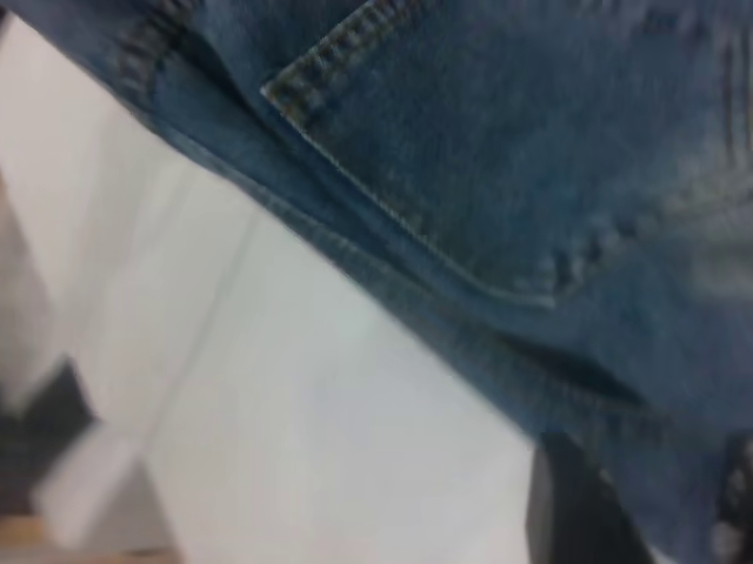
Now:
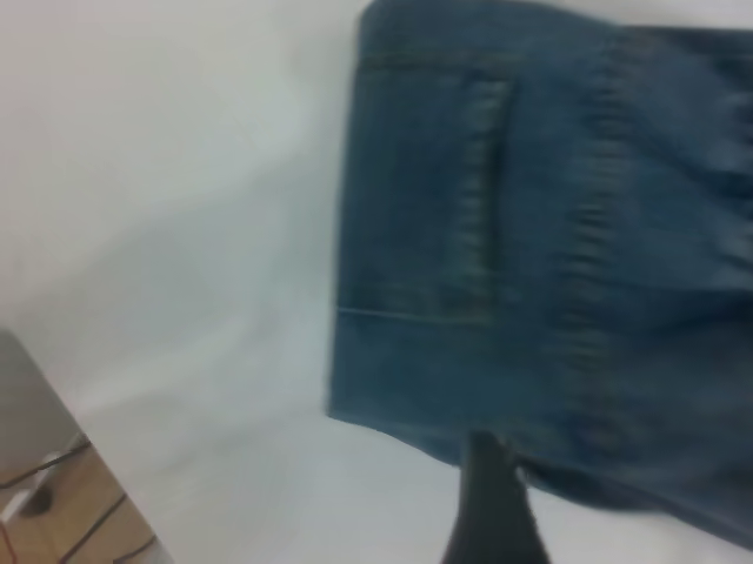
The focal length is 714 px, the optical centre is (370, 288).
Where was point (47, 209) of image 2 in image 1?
[187, 300]
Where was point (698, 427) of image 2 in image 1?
out of view
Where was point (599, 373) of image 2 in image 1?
out of view
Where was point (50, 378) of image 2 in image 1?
[179, 497]
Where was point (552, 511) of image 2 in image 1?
out of view
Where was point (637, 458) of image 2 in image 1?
out of view
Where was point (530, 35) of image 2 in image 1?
out of view
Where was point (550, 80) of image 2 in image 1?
out of view
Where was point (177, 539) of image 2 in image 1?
out of view
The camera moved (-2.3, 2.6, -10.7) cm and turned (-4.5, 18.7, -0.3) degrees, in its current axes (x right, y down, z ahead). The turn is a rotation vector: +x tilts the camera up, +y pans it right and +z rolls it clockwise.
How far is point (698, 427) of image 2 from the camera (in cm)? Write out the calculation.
Match in image 1: out of view, so can't triangulate
Estimated depth ≈ 30.5 cm
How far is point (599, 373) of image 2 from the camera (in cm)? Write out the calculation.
Match in image 1: out of view, so can't triangulate
Estimated depth ≈ 31.8 cm
